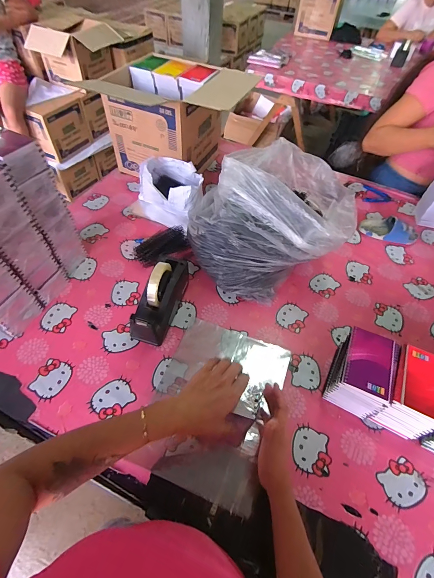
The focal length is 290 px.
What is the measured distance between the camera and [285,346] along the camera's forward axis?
28.22 inches

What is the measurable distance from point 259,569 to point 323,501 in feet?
0.509

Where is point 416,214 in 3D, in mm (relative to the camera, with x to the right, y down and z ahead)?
(703, -263, 1029)

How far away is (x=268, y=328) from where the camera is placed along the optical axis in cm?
74.2

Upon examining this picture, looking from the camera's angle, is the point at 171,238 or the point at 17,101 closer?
the point at 171,238

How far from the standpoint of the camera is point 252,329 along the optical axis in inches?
29.01

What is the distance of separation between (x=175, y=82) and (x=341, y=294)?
0.858 m

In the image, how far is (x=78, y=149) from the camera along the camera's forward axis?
84.02 inches

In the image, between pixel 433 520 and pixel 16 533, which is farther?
pixel 433 520

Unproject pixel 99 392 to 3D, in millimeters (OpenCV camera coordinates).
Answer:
(-254, 225, 632)

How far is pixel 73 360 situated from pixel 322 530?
0.599 m

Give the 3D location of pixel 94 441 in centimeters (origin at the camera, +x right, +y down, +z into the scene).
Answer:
(-16.6, 20.8, 39.9)

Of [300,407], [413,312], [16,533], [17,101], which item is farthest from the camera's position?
[17,101]

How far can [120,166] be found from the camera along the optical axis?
1.106 m

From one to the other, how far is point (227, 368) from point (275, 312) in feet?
1.019

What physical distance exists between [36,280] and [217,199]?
47.8 cm

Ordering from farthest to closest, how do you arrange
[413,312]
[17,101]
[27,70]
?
[27,70] → [17,101] → [413,312]

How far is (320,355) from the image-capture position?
70.5cm

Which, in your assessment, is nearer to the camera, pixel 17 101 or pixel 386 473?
pixel 386 473

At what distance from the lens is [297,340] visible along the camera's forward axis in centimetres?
72.6

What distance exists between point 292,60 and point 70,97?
1585 mm

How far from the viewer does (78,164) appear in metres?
2.212

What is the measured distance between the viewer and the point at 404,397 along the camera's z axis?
54.2 cm
